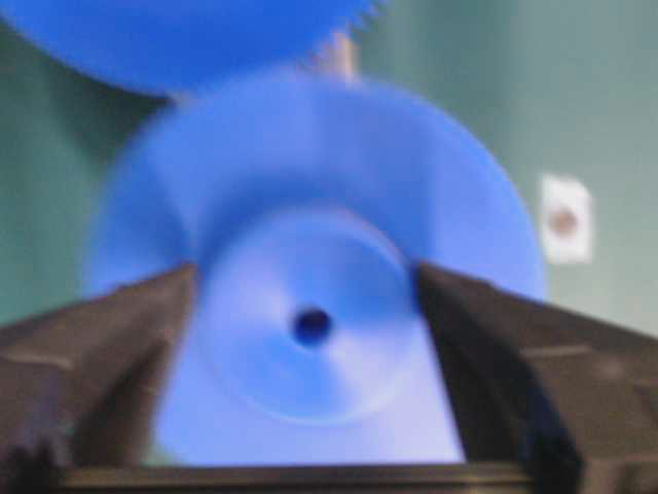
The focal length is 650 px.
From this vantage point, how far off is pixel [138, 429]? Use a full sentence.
The depth at pixel [138, 429] is 0.131m.
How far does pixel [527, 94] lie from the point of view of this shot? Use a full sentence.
Pixel [527, 94] appears at a camera distance of 0.254m.
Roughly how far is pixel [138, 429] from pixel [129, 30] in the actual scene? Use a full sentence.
Measured in 3D, the distance from pixel [138, 429] to pixel [129, 30] is 0.137m.
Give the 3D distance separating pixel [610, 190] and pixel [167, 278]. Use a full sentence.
The vector from pixel [610, 190] to pixel [167, 278] has a length of 0.195m.
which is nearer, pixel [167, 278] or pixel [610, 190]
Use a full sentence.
Comparing pixel [167, 278] with pixel [610, 190], the nearer to the camera is pixel [167, 278].
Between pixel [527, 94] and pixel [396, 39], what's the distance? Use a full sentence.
Pixel [527, 94] and pixel [396, 39] sit about 0.056m from each other.
